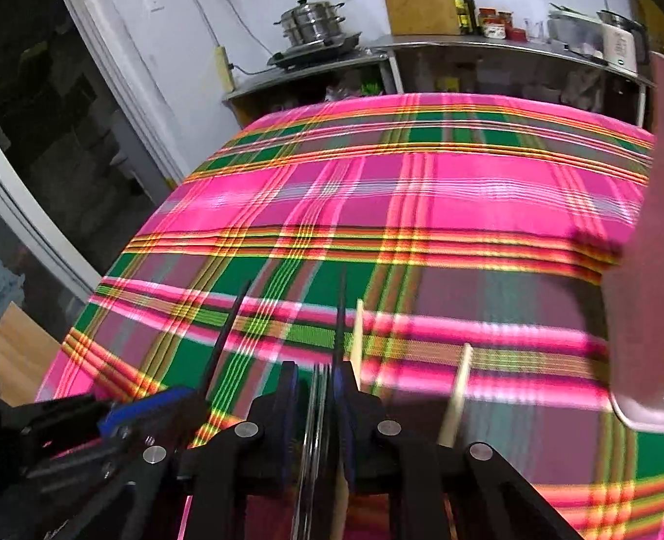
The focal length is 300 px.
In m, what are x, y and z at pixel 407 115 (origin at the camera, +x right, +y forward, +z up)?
(0.099, 0.345, 0.201)

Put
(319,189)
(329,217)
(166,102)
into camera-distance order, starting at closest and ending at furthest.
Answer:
(329,217) < (319,189) < (166,102)

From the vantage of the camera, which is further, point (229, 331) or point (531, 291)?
point (229, 331)

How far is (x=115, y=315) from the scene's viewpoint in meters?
0.233

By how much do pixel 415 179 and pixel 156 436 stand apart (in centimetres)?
24.9

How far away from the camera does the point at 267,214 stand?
0.832ft

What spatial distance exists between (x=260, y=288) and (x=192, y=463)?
0.469ft

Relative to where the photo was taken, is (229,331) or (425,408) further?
(229,331)

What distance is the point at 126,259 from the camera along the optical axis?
0.985 ft

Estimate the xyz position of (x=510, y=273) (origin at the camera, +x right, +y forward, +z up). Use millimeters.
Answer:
(102, 150, 0)

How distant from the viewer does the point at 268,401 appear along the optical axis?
0.295 feet

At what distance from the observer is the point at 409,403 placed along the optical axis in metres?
0.123

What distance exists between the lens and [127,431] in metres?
0.100

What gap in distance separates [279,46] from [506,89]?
1.151 meters

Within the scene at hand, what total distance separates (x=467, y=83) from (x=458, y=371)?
1420 millimetres

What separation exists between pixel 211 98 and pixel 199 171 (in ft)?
3.166

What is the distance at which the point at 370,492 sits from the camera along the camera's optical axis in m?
0.062

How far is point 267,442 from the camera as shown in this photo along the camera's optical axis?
71mm

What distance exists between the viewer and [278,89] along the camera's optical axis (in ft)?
4.035

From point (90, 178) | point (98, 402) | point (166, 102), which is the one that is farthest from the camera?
point (90, 178)

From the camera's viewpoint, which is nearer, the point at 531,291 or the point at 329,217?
the point at 531,291

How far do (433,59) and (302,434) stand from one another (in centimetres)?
143.8

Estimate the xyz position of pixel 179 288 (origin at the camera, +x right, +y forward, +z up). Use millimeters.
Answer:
(-126, 226, -14)
